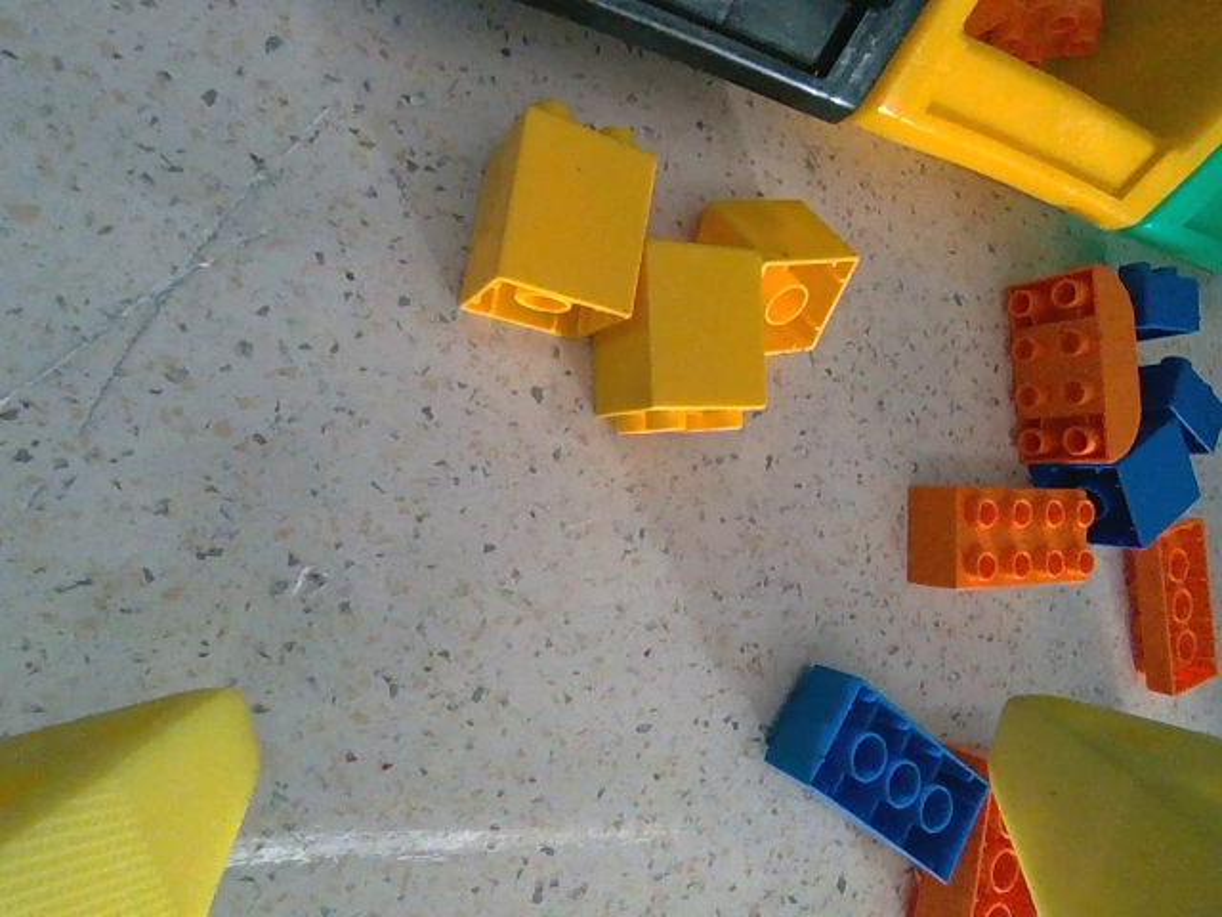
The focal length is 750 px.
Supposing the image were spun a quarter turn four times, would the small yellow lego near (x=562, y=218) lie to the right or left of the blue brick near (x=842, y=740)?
Left.
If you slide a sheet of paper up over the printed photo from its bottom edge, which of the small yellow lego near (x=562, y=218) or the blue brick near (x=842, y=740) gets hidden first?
The blue brick.
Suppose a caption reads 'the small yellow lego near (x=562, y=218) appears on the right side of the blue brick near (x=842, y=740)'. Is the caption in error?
Yes.
